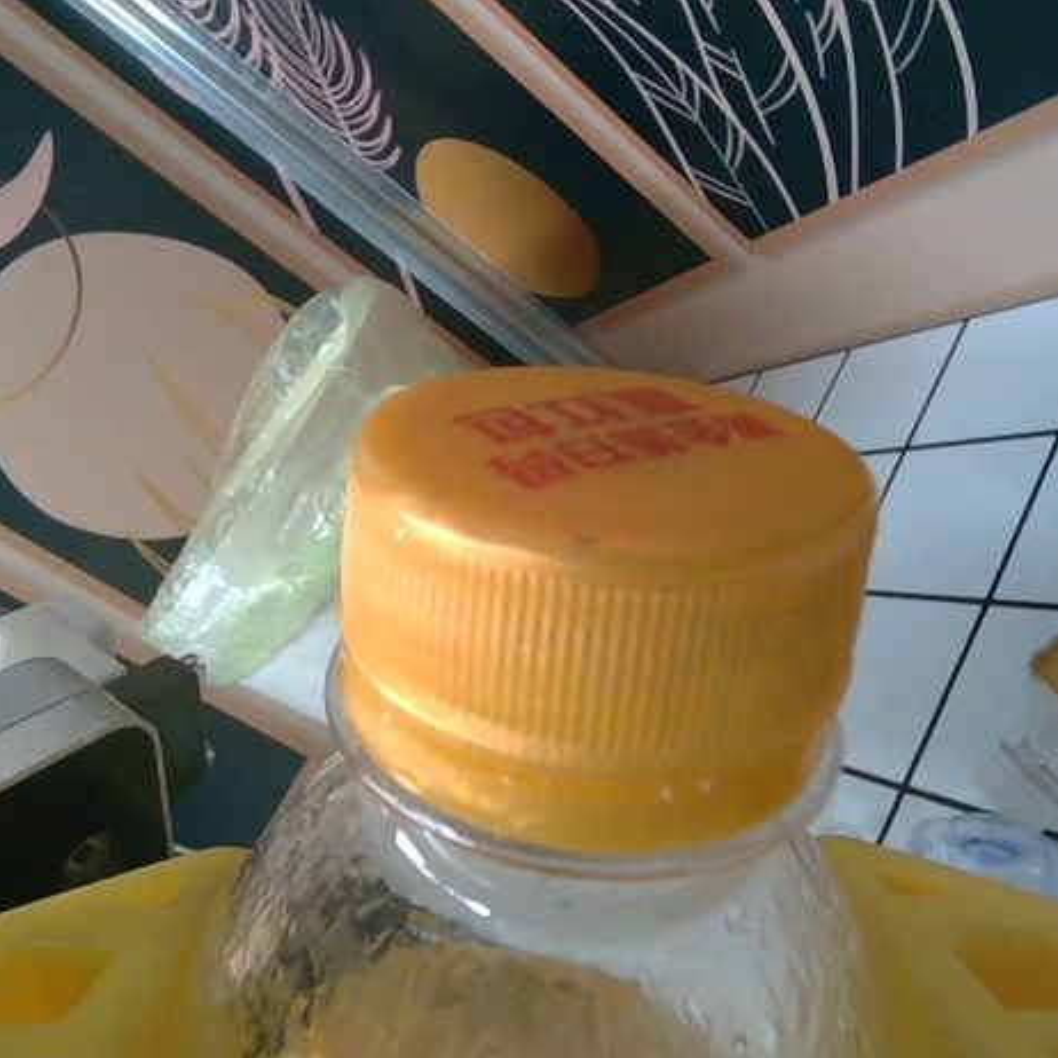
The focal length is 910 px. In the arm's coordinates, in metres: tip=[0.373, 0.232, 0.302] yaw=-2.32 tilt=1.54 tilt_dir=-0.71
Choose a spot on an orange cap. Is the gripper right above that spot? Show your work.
Orange cap: pixel (612, 573)
Where the gripper would land: right of the picture
Offset right in the picture: about 0.039 m (measured parallel to the ground, though from here the point appears left of the landing spot)
Offset up in the picture: about -0.016 m
Picture right, in the arm's axes = (cos(yaw), sin(yaw)) = (cos(-2.32), sin(-2.32)) = (-0.681, -0.732)
Picture up, in the arm's axes = (-sin(yaw), cos(yaw)) = (0.732, -0.681)
Move = offset right * picture right + offset up * picture up = 0.039 * (-0.681, -0.732) + (-0.016) * (0.732, -0.681) = (-0.038, -0.018) m
New position = tip + move = (0.373, 0.232) + (-0.038, -0.018) = (0.335, 0.214) m
Distance to move = sqrt((-0.038)^2 + (-0.018)^2) = 0.042 m
Lined up (within 0.02 m)? 0.042 >= 0.02, so no
